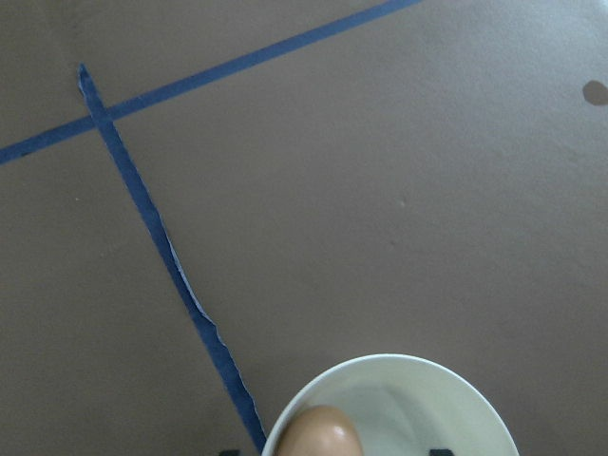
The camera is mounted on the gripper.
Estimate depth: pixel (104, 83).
approx. 28.0 cm
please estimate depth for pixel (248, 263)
approx. 25.8 cm
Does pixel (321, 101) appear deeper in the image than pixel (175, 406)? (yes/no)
yes
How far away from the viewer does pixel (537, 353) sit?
approx. 26.4 cm
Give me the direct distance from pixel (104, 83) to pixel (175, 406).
approx. 20.1 cm
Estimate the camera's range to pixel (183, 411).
approx. 23.1 cm
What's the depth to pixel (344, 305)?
approx. 25.8 cm
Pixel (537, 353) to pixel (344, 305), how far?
approx. 12.0 cm
